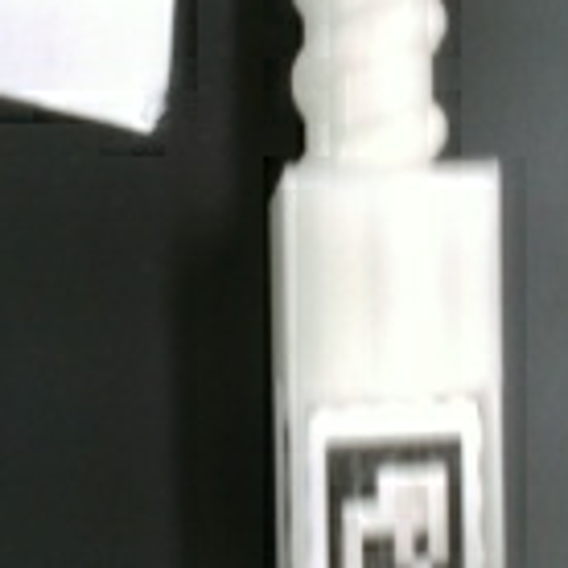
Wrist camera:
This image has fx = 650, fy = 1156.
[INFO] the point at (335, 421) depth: 8.7 cm
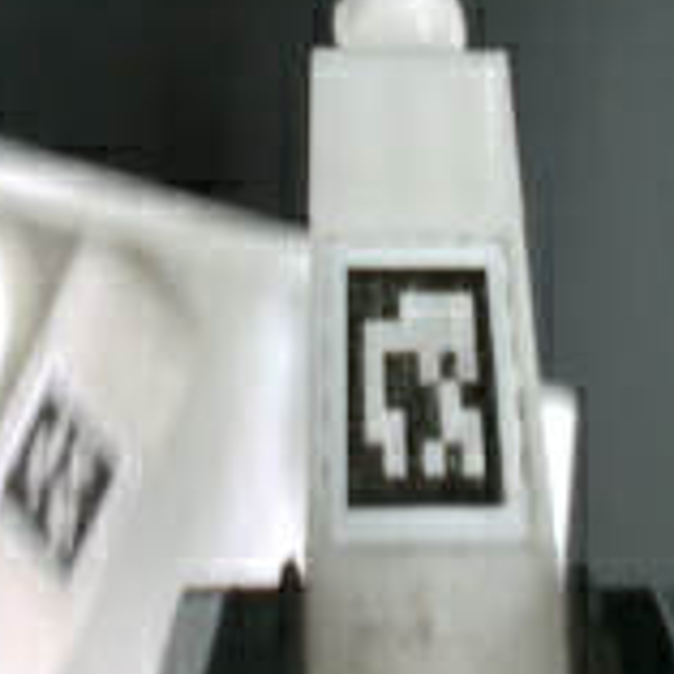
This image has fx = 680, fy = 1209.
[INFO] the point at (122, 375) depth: 18.8 cm
